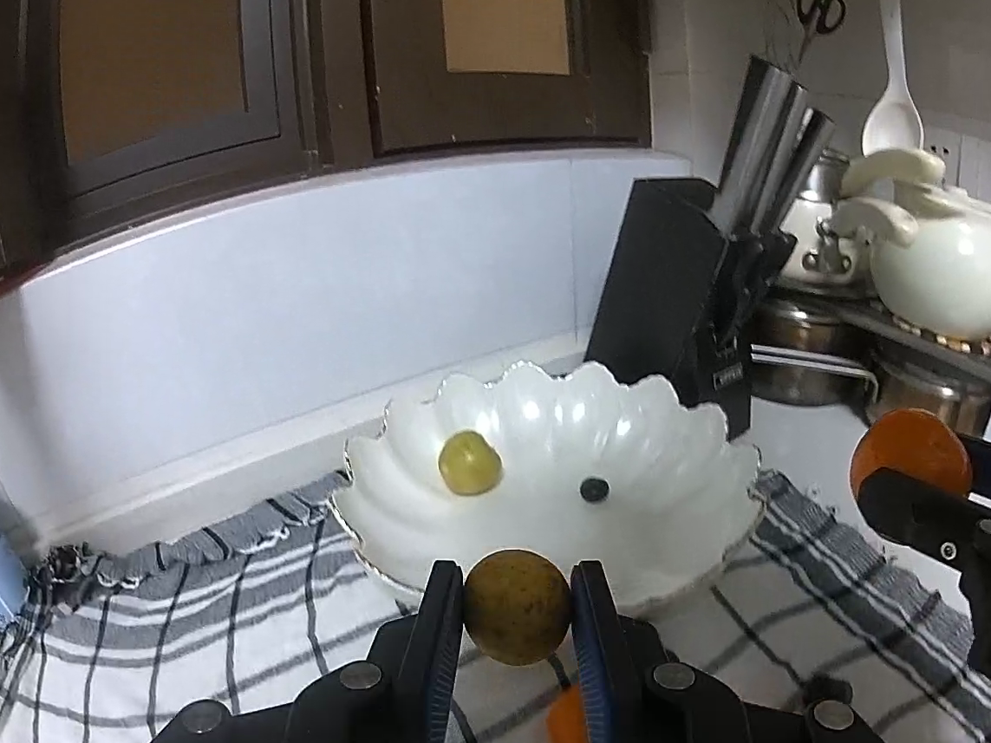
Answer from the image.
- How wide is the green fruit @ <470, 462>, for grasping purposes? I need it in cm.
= 4.6
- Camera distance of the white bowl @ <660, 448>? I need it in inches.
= 16.4
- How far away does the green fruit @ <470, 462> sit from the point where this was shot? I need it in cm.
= 39.8
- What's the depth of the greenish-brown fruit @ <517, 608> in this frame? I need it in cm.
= 11.1
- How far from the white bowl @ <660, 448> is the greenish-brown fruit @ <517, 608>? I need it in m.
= 0.327
